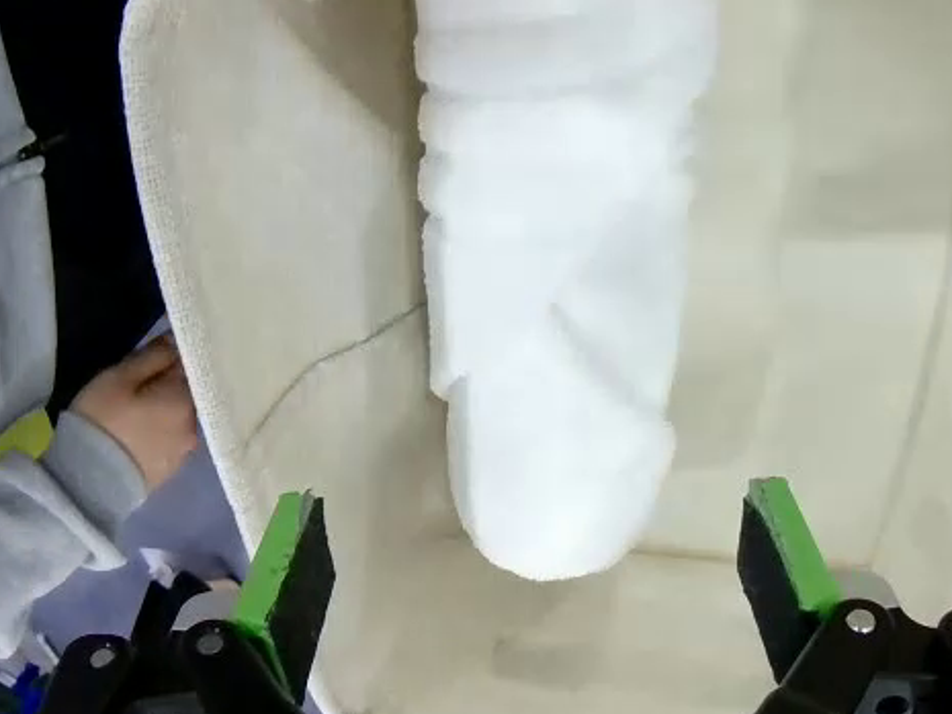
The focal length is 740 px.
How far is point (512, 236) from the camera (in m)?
0.197
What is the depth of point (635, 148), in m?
0.189
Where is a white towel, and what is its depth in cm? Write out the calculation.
Pixel: (555, 248)
Endpoints: (424, 248), (684, 248)
Size in pixels = 684 - 424 = 260 px
Actual size ≈ 7.6 cm
Depth = focal length × actual size / size in pixels = 740 × 7.6 / 260 = 21.6 cm
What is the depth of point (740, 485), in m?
0.302
